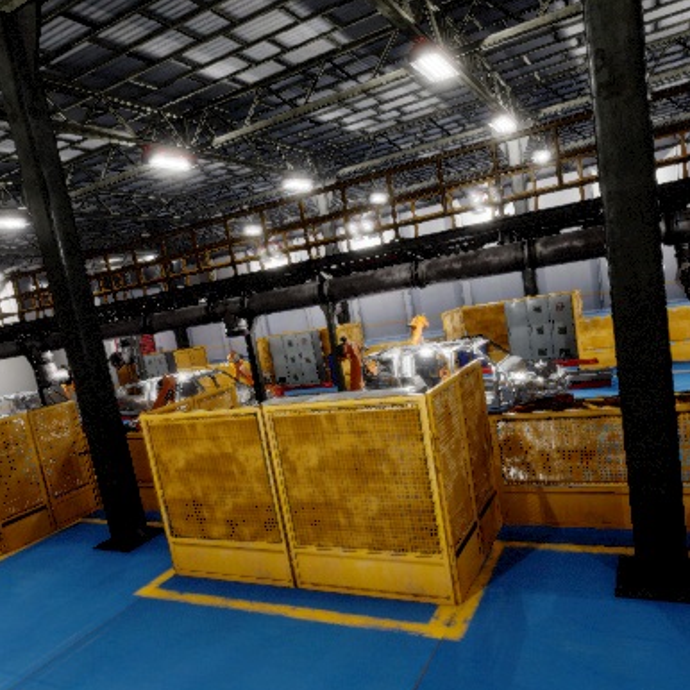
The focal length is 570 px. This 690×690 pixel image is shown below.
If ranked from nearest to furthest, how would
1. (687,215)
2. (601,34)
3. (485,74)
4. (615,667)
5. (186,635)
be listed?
1. (615,667)
2. (601,34)
3. (186,635)
4. (687,215)
5. (485,74)

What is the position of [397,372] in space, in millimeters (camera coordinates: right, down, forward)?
(1189, 678, 12952)

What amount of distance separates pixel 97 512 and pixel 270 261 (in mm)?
33755

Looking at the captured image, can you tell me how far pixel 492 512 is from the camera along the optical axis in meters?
7.15

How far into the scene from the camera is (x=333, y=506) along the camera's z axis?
6.28 m

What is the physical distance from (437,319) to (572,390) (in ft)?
77.3

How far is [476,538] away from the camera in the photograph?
6.45 metres

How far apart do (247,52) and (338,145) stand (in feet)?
30.9

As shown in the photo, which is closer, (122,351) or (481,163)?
(122,351)

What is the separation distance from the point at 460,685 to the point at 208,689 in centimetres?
229

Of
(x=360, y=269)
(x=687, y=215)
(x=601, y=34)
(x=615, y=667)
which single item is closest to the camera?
(x=615, y=667)

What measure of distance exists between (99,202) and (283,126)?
1046 centimetres

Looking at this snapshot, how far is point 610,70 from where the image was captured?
5.07 metres

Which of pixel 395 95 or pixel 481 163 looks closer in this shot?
pixel 395 95

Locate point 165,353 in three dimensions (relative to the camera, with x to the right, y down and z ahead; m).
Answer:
(-8.34, 0.48, 26.50)

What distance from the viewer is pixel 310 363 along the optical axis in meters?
22.9

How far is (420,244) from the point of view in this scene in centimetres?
1107

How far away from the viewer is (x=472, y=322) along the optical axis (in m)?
20.5

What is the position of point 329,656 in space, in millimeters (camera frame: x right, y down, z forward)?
(-145, 2976, 5214)

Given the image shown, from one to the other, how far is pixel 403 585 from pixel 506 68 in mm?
16737

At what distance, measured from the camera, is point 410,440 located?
5732 mm

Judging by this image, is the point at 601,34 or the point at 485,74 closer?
the point at 601,34

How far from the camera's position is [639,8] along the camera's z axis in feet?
16.2
